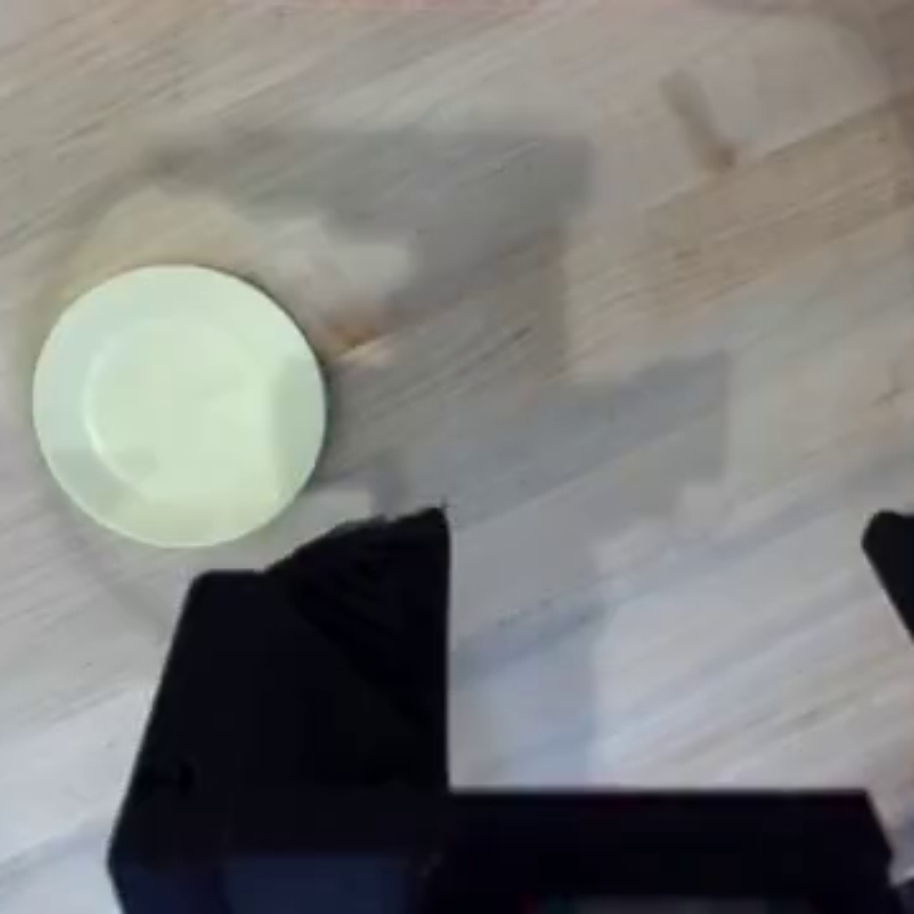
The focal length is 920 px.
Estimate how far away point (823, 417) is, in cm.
41.3
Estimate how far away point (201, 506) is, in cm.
38.7
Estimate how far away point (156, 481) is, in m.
0.38
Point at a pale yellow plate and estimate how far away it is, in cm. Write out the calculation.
Location: (181, 410)
Endpoints: (31, 406), (326, 406)
Size in the image = 326 - 31 = 295 px
Real size ≈ 11.7 cm
Depth = focal length · real size / size in the image = 920 · 11.7 / 295 = 36.5 cm
